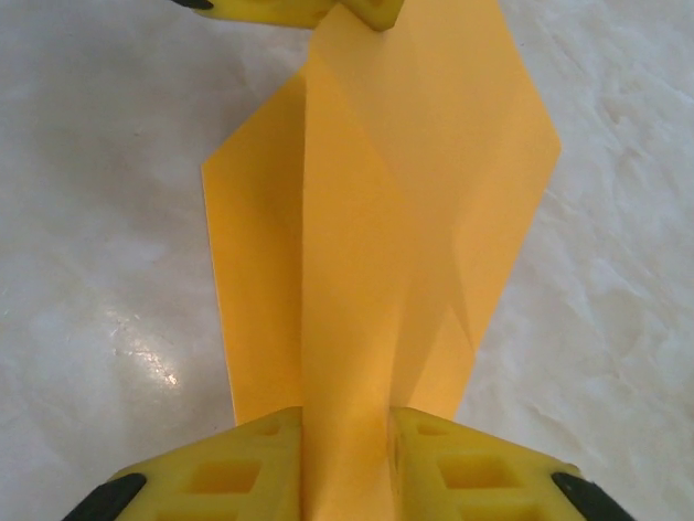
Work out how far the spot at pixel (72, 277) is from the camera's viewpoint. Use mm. 106 millimetres.
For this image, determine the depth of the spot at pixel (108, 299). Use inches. 4 inches.
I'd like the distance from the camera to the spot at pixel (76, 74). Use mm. 124 millimetres.
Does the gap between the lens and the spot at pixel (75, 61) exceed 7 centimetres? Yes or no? Yes.
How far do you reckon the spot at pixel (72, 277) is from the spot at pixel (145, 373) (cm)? 3 centimetres.
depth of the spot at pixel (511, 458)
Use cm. 7 centimetres.
